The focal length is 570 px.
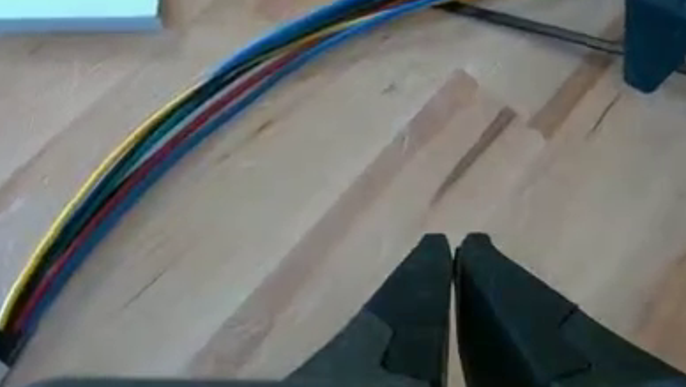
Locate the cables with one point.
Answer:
(266, 46)

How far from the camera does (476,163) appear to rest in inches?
8.72

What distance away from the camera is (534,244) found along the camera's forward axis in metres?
0.215

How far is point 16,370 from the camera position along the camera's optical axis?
0.197 metres

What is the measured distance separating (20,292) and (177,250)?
0.162 ft

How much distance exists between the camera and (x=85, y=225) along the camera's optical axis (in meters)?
0.205

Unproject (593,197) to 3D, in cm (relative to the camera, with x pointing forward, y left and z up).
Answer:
(22.0, -10.0, -0.2)

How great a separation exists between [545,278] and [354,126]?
9.3 cm

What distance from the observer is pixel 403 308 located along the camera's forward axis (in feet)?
0.241

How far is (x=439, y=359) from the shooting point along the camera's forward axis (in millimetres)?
62

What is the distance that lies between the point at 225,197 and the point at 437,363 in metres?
0.162

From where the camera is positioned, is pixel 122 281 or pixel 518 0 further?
pixel 518 0

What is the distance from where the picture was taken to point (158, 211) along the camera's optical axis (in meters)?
0.212

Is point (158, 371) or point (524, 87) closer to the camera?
point (158, 371)

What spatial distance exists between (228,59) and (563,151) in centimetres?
13.8

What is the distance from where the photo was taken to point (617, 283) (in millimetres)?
212

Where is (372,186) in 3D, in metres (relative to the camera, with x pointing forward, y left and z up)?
(0.217, -0.011, 0.003)
